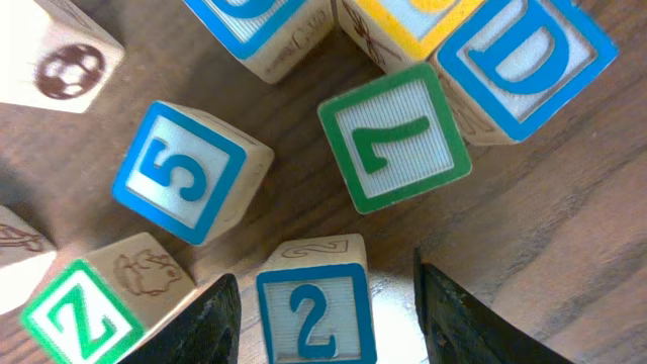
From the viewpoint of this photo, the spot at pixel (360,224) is 115 millimetres away.
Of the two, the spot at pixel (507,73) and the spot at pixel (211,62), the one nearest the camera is the spot at pixel (507,73).
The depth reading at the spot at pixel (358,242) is 104 millimetres.
